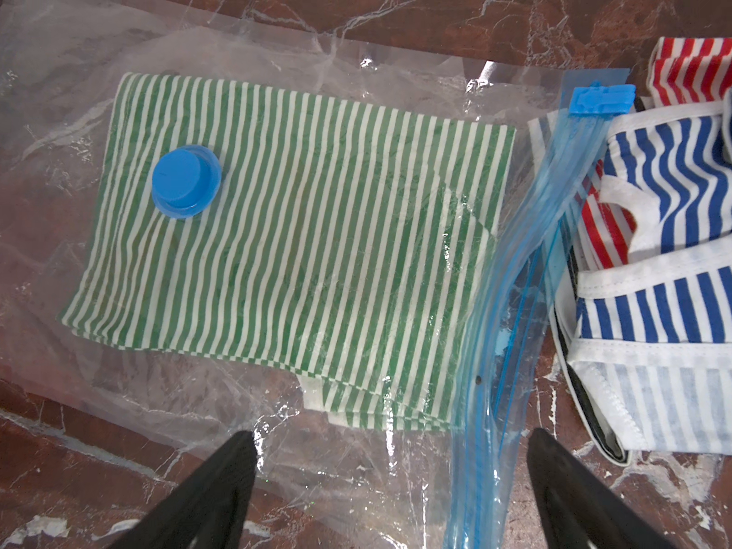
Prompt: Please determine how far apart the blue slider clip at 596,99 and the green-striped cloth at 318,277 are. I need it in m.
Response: 0.199

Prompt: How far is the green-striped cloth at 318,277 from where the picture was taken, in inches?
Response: 8.6

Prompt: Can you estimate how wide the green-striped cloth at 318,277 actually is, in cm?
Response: 19.0

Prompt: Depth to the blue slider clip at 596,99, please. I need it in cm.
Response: 17.6

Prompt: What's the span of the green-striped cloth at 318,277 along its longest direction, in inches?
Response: 11.5

